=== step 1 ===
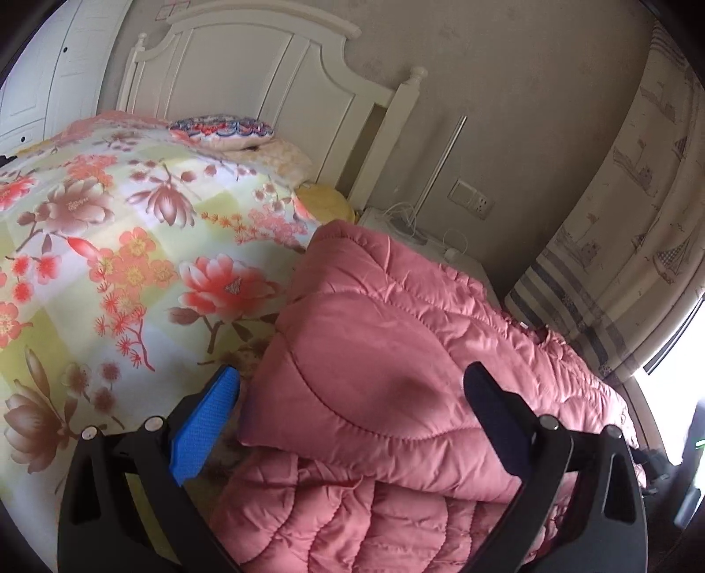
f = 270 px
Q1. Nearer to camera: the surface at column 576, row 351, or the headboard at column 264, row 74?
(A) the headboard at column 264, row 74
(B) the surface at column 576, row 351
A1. (B) the surface at column 576, row 351

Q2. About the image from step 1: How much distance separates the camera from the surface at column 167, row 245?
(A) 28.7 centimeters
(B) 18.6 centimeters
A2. (B) 18.6 centimeters

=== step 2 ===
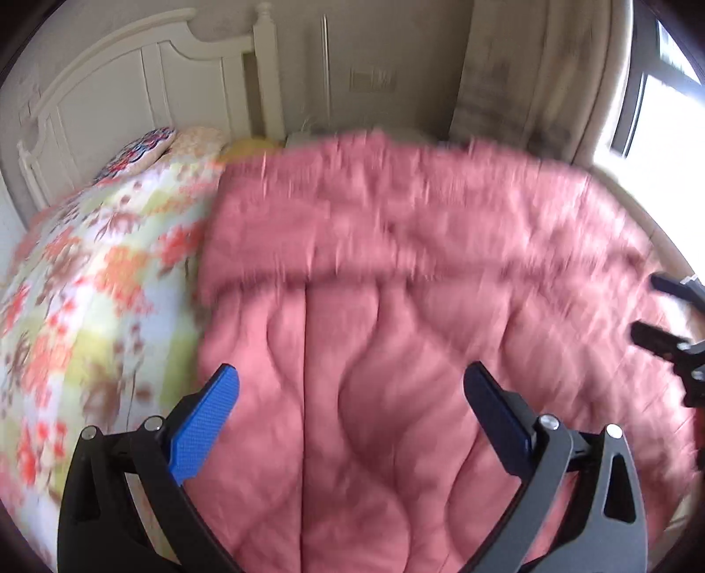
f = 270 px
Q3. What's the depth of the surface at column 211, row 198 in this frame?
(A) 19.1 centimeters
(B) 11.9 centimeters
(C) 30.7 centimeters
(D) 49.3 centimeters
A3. (C) 30.7 centimeters

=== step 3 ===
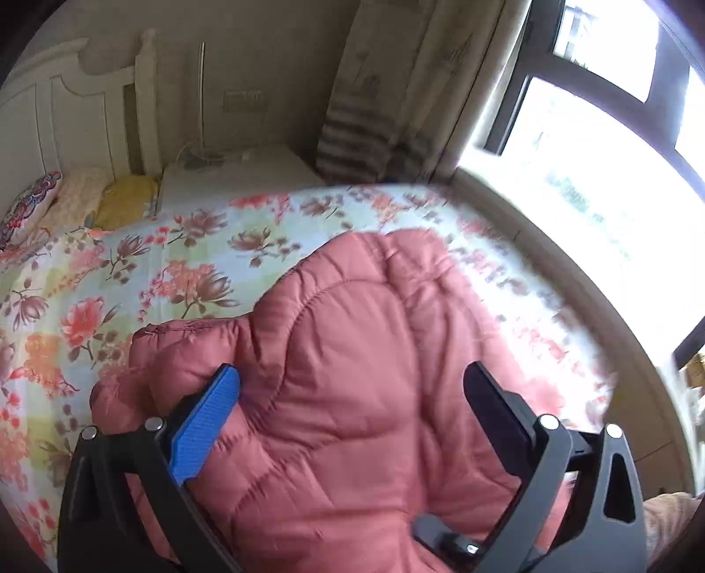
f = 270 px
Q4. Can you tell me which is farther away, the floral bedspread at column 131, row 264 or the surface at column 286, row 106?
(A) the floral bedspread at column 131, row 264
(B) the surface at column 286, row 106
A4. (B) the surface at column 286, row 106

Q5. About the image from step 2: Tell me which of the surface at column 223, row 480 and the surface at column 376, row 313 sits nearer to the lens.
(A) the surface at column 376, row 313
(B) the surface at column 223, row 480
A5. (B) the surface at column 223, row 480

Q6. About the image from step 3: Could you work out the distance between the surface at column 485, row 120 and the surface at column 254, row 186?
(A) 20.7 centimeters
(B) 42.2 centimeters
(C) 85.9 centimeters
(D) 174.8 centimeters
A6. (C) 85.9 centimeters

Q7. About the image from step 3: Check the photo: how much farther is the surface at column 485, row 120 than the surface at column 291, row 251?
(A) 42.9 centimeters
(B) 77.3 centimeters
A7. (A) 42.9 centimeters

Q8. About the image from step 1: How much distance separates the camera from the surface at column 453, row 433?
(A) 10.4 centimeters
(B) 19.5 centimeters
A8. (A) 10.4 centimeters

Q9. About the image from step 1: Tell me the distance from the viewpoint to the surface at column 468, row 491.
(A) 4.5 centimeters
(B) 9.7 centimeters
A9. (B) 9.7 centimeters

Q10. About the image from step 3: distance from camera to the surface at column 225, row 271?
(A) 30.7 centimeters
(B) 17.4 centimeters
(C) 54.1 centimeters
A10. (A) 30.7 centimeters

